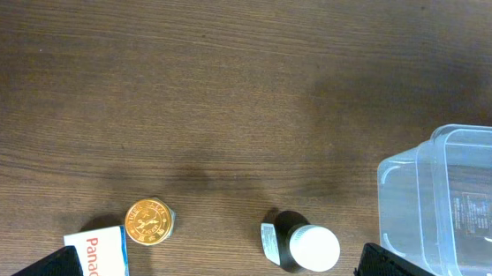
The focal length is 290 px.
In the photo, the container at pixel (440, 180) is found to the right of the gripper.
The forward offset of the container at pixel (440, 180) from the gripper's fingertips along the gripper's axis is 12.5 cm.
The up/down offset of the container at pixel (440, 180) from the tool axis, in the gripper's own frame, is 4.2 cm down.
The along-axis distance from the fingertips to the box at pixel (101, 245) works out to 12.6 cm.
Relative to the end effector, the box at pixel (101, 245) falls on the left.
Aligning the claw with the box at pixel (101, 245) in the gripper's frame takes 10.9 cm left and 11.2 cm down.
